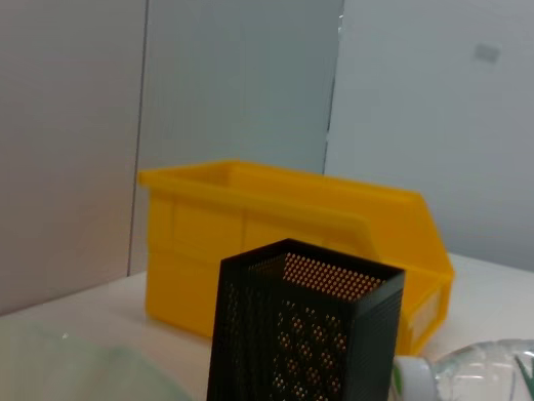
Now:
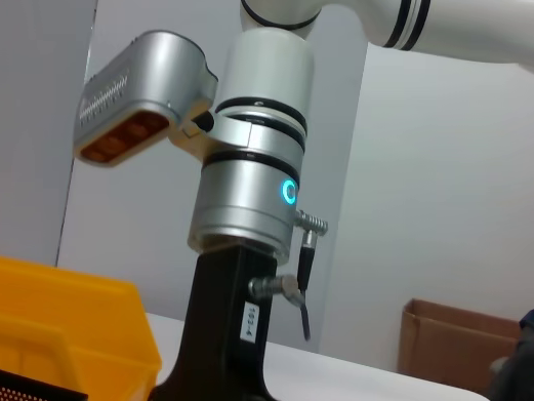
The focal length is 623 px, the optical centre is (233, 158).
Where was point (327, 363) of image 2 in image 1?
out of view
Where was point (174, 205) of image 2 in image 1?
[441, 134]
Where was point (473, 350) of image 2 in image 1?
out of view
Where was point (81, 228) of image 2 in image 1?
[344, 160]
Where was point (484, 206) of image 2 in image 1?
out of view
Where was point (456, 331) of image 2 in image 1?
out of view
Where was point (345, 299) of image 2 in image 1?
out of view
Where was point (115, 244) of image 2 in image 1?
[378, 176]
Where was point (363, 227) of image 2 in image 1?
out of view
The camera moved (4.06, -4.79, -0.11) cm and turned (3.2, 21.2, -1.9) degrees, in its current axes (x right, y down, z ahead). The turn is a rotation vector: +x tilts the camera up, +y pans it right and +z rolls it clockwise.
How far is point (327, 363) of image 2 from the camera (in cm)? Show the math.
Match in image 1: out of view, so can't triangulate
Estimated depth: about 75.0 cm
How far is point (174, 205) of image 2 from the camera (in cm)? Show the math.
Match in image 1: (441, 134)
Lens distortion: small
Without the rotation = (441, 134) rotated by (-3.2, -21.2, 1.9) degrees = (203, 172)
Parallax in y = 172 - 205 = -33 px
Pixels from centre = 172 - 158 = 14 px
Depth = (focal length * move down - pixels from centre * move ahead) / parallax = (623 * (-4.79) - 14 * (-0.11)) / (-33) = (-2984.17 - (-1.54)) / (-33) = -2982.63 / (-33) = 90.4 cm
